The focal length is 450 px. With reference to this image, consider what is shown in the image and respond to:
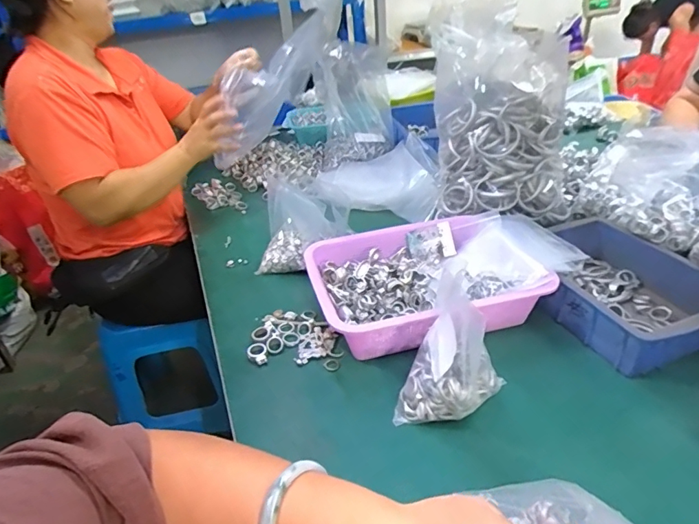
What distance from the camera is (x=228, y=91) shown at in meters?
0.879

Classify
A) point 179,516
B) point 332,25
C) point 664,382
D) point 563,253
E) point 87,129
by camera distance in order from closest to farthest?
point 179,516 → point 664,382 → point 563,253 → point 87,129 → point 332,25

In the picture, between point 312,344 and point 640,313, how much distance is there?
0.443 metres

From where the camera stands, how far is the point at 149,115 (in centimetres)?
104.9

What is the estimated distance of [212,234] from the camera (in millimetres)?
903

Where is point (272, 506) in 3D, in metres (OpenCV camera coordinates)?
(-0.046, 0.145, 0.269)

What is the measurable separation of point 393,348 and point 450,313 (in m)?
0.140

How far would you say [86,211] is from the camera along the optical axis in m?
0.833

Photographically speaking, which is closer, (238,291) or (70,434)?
(70,434)

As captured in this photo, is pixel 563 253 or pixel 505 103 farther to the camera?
pixel 505 103

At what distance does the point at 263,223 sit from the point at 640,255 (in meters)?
0.647

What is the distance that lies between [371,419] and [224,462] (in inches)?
9.42

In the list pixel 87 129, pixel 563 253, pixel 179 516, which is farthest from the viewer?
pixel 87 129

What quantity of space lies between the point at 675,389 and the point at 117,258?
0.961 meters

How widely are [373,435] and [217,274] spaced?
0.416 metres

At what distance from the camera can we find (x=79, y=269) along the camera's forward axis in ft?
2.852

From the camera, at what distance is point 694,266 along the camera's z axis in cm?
61.6

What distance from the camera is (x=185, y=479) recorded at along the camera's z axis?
0.946ft

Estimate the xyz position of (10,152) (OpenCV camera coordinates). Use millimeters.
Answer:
(-1548, -502, 2022)

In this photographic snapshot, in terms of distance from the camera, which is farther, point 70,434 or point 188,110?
point 188,110

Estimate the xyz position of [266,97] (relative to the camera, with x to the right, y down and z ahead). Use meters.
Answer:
(-0.168, -0.331, 0.910)

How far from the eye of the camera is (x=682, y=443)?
47.2 cm

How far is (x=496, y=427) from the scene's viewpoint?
49.2 centimetres
